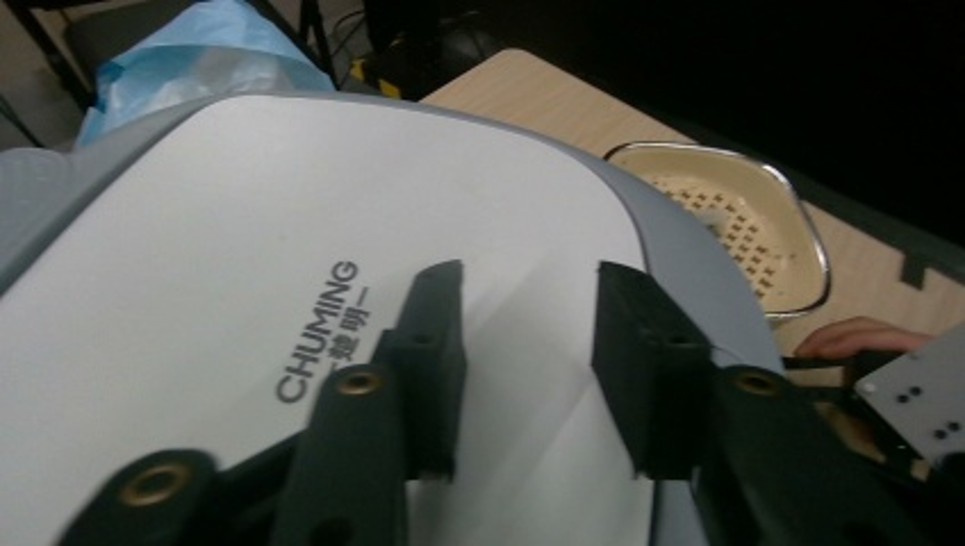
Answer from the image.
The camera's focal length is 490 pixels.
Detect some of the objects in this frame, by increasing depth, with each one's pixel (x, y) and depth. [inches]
blue plastic bag: [226, 46], 6.3 in
beige plastic basket: [761, 219], 13.8 in

